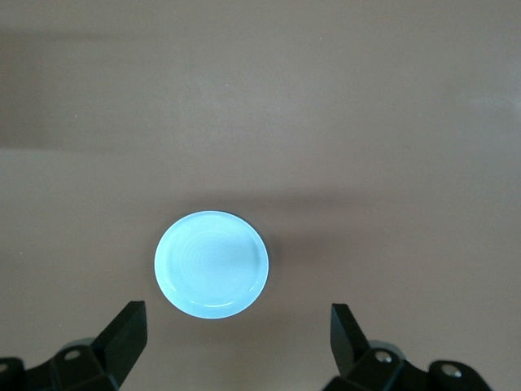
Teleop check — nudging the hand 20 centimetres forward, would it still be short of the plate at (210, 254)?
Yes.
Sideways, where's the plate at (210, 254) compared to the fingertips? A rough figure will do. Spell it out.
Left: seven centimetres.
